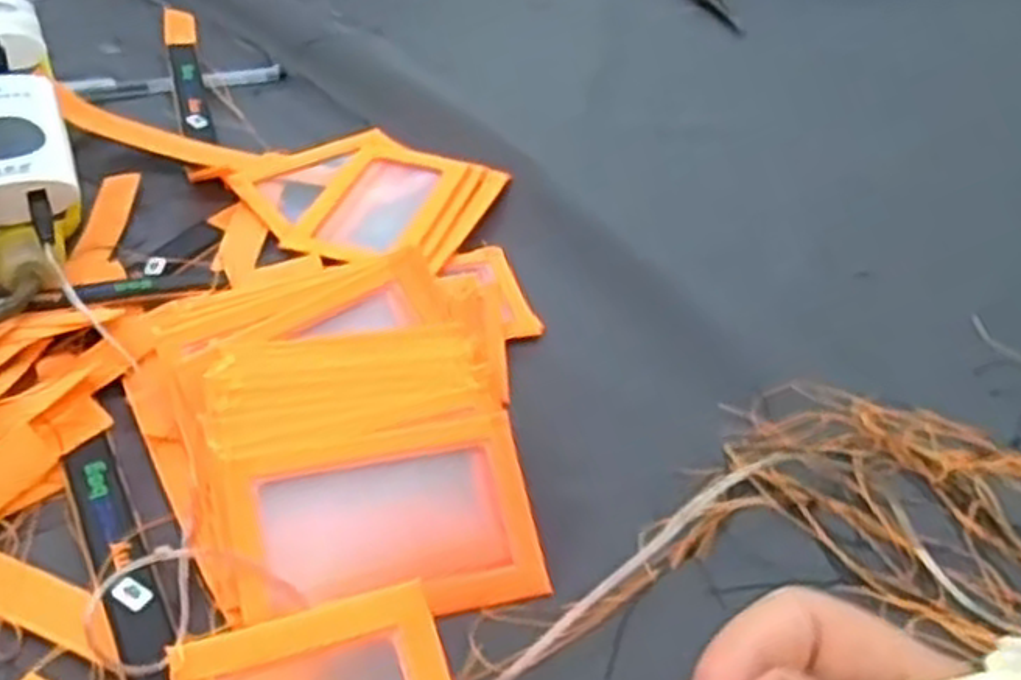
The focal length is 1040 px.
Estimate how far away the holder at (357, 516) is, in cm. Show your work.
Endpoints: (205, 569), (531, 508)
True size ≈ 11.4 cm
Size in pixels = √((531 − 205)² + (569 − 508)²) = 332 px
Distance = focal length × true size ÷ size in pixels = 1040 × 11.4 ÷ 332 = 35.7 cm
